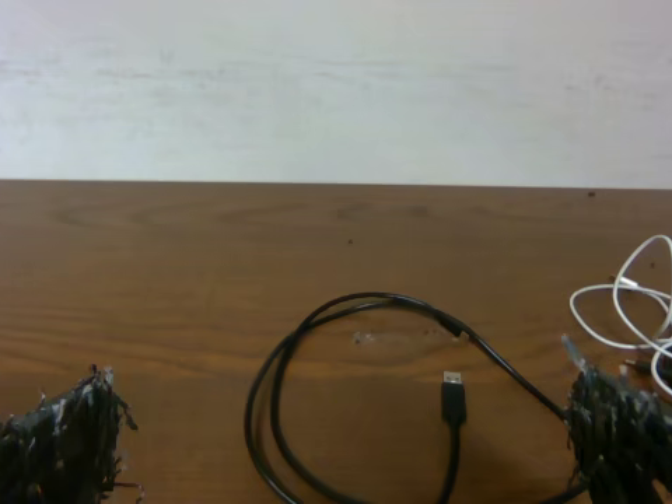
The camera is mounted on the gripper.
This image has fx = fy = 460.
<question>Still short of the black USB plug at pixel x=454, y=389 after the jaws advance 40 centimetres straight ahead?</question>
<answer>Nope</answer>
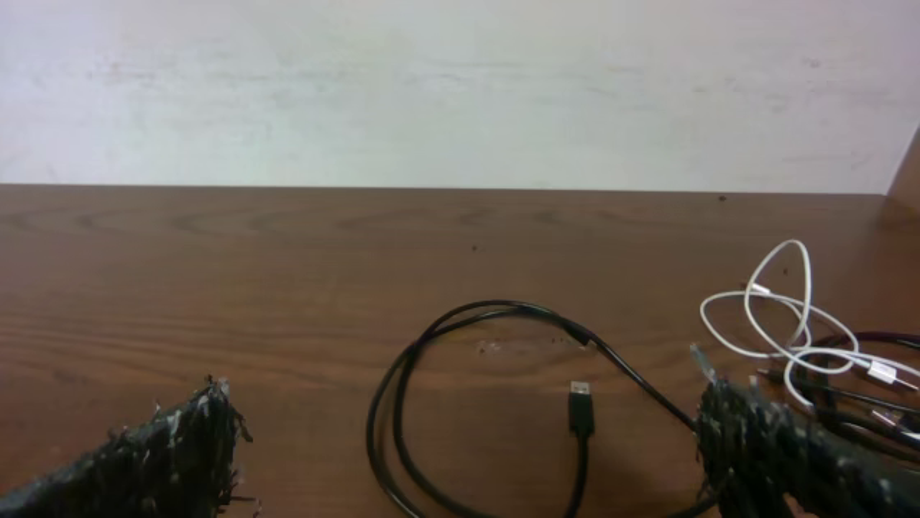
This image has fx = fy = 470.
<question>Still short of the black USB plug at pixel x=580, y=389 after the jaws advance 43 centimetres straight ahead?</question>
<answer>Nope</answer>
